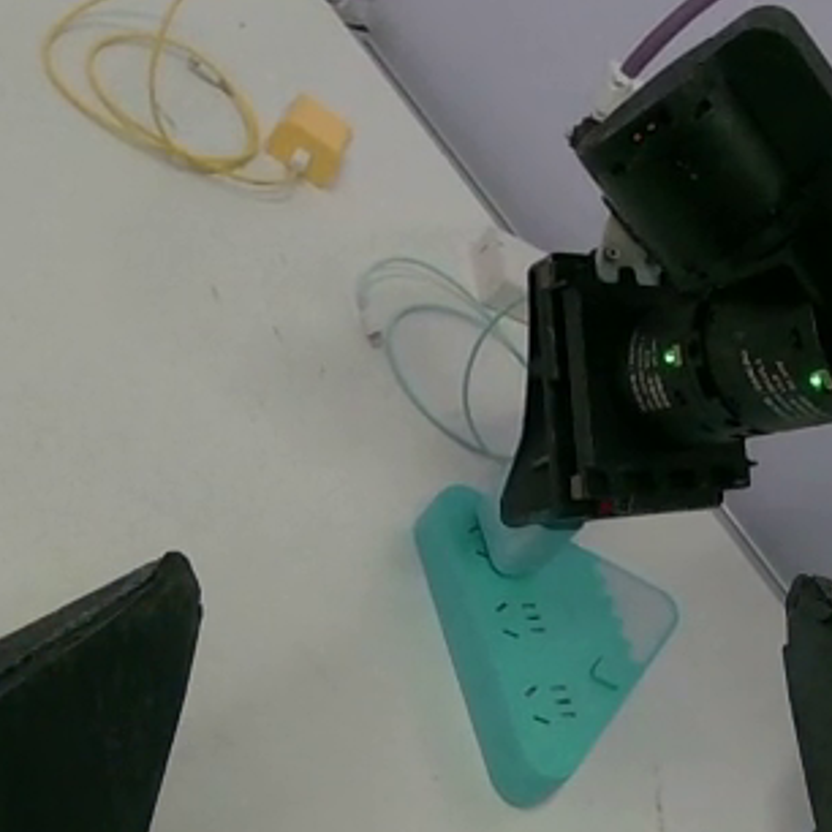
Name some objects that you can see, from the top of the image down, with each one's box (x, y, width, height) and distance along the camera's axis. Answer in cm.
yellow power adapter: [264, 95, 89, 93], 63.8 cm
light green cable: [356, 256, 171, 206], 65.4 cm

